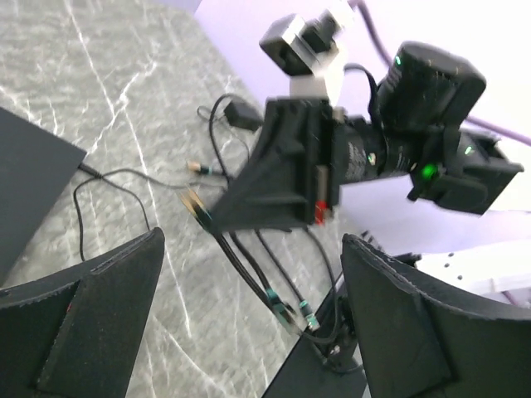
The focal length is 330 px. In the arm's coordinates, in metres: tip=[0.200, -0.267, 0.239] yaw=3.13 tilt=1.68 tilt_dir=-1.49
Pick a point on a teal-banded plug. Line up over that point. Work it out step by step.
Teal-banded plug: pixel (307, 311)
Going straight down, the gripper lands at: (82, 374)
Error right in the picture ~ 0.261 m
Error up in the picture ~ 0.146 m
Picture right, in the arm's axes = (cos(yaw), sin(yaw)) = (cos(3.13), sin(3.13)) = (-1.000, 0.012)
Picture up, in the arm's axes = (-sin(yaw), cos(yaw)) = (-0.012, -1.000)
Move = error right * picture right + error up * picture up = 0.261 * (-1.000, 0.012) + 0.146 * (-0.012, -1.000) = (-0.263, -0.143) m
Goal = tip + move = (0.200, -0.267) + (-0.263, -0.143) = (-0.063, -0.410) m
Distance to move = sqrt((-0.263)**2 + (-0.143)**2) = 0.299 m
Lined up before moving (within 0.02 m)? 0.299 >= 0.02, so no
